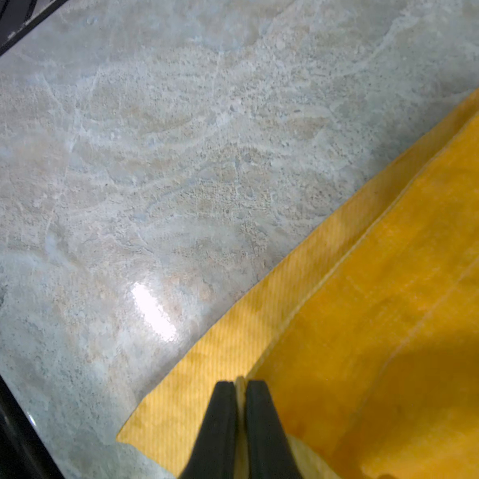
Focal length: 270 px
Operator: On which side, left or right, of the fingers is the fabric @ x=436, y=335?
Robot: Right.
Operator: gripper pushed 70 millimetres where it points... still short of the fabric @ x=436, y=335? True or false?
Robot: False.
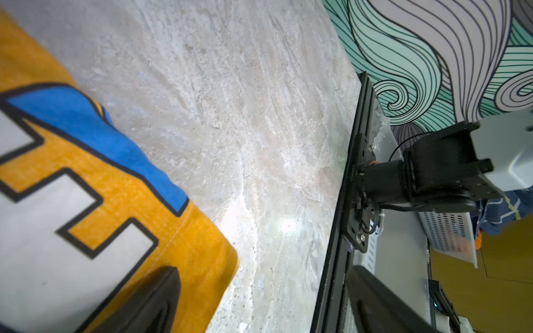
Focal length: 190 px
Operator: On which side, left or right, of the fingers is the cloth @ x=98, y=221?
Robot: Left.
